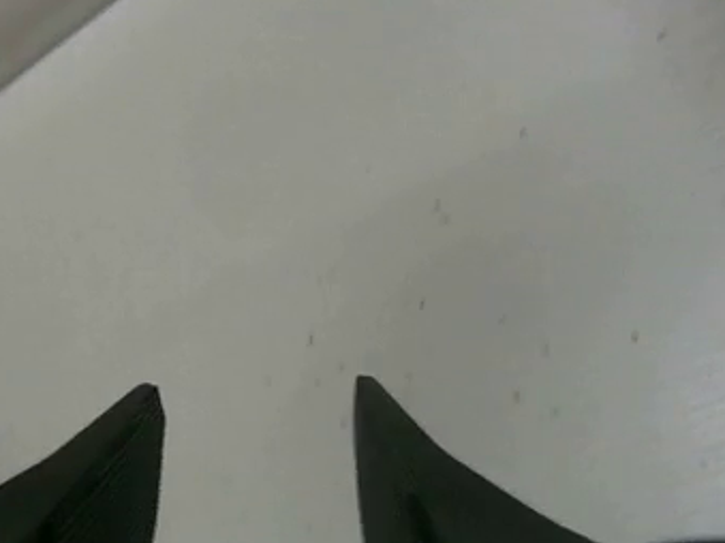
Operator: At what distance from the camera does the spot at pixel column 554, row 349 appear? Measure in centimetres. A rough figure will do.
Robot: It's 31 centimetres away.
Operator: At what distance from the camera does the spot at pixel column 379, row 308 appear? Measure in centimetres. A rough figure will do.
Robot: It's 35 centimetres away.
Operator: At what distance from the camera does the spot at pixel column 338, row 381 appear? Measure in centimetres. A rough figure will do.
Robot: It's 35 centimetres away.
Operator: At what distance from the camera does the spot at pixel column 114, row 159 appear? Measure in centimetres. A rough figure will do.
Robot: It's 46 centimetres away.
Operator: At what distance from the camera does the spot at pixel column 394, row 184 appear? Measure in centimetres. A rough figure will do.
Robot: It's 37 centimetres away.
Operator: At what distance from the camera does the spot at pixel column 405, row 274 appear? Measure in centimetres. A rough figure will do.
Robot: It's 35 centimetres away.
